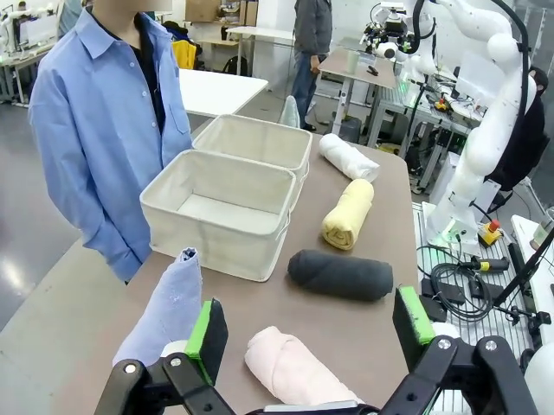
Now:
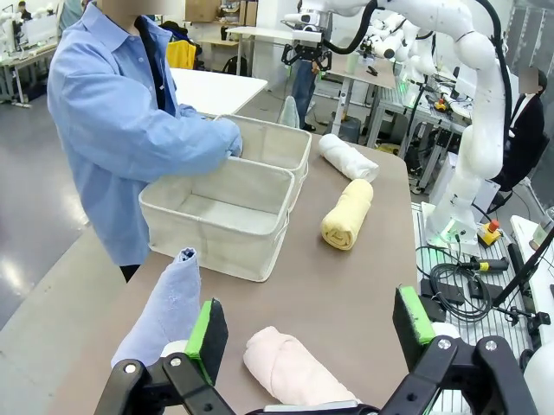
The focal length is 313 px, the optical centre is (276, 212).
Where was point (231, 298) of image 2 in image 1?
[232, 298]
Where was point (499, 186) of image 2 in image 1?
[499, 186]
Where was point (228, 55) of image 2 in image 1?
[228, 55]
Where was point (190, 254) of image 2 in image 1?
[192, 254]
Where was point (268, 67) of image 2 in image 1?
[269, 67]
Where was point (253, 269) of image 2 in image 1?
[254, 269]
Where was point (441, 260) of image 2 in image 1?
[441, 260]
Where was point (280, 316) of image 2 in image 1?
[281, 316]
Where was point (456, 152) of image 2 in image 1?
[457, 152]
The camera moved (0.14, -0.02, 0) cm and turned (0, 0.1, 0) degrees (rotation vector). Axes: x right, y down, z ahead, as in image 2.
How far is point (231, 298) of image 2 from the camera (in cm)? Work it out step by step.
In image 1: (232, 298)
Lens distortion: small
Corrected for the turn = (232, 298) rotated by (0, -0.1, 0) degrees = (231, 298)
Parallax in x = 231 − 231 = 0 px, too small to triangulate
Depth ≈ 59.2 cm
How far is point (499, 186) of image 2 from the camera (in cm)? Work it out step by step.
In image 1: (499, 186)
Lens distortion: too large to triangulate
Depth ≈ 199.2 cm
